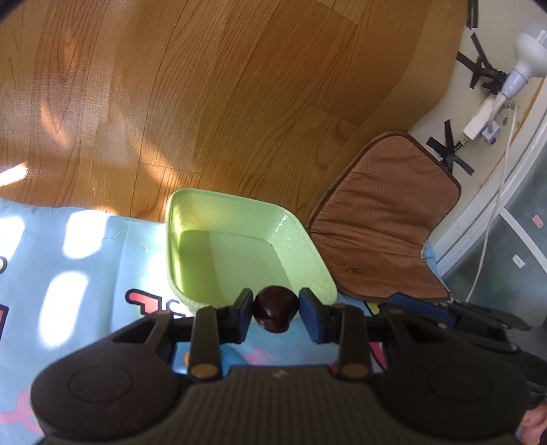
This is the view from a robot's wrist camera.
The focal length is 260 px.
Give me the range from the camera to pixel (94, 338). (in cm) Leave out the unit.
15.9
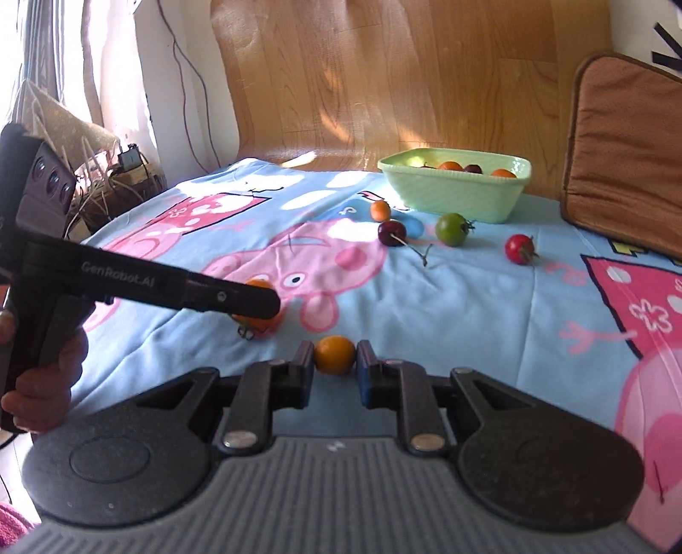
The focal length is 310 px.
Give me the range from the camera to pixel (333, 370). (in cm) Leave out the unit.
14.0
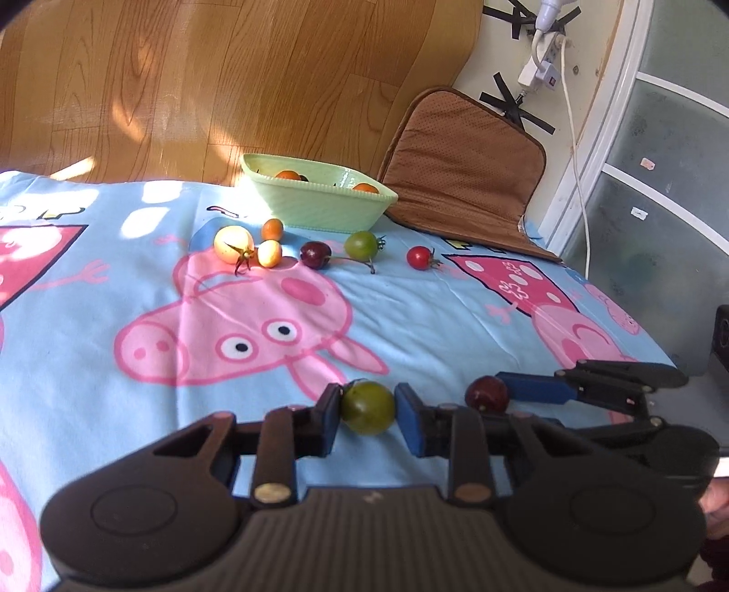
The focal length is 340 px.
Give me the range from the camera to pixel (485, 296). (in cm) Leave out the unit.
34.4
